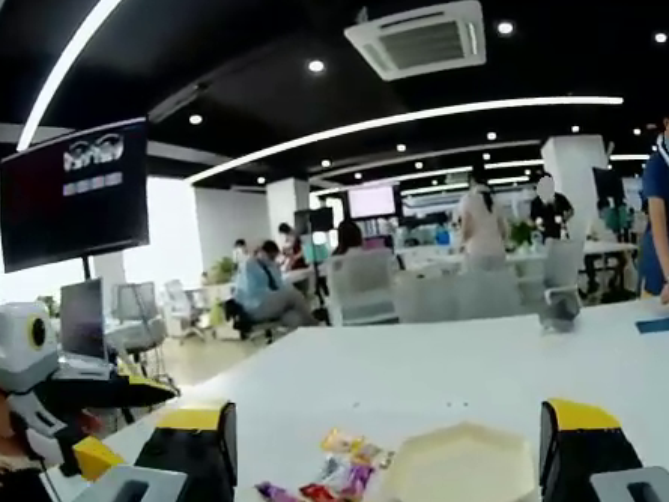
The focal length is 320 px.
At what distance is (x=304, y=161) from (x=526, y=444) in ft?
19.481

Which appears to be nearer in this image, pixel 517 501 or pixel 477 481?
pixel 517 501

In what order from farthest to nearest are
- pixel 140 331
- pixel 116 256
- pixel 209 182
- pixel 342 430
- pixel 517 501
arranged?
pixel 209 182
pixel 116 256
pixel 140 331
pixel 342 430
pixel 517 501

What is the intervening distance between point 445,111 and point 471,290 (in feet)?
10.741

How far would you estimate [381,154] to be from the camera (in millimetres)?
5588

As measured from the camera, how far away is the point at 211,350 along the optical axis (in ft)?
11.854

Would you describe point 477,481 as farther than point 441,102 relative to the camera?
No

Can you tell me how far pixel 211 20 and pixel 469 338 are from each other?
2.833 m

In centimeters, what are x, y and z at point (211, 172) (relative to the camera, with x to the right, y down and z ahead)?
(-222.4, -138.2, 525.0)

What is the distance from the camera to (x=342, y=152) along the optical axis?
5645mm

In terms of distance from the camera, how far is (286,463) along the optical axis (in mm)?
448

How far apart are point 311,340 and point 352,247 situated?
1.395 m

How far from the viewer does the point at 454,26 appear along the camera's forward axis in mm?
1701

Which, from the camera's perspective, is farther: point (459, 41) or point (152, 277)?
point (152, 277)

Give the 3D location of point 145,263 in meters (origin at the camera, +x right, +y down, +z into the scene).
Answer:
(-3.024, 0.180, 4.398)

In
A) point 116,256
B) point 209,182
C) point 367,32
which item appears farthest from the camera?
point 209,182

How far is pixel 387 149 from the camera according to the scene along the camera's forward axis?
18.070 ft

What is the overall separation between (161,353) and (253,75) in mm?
3539

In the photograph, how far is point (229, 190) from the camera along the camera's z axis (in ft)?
20.393

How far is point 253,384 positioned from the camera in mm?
814

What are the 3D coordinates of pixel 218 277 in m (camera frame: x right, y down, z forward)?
(-1.635, 0.356, 4.257)

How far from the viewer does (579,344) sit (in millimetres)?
629

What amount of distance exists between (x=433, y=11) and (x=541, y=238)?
2291 mm
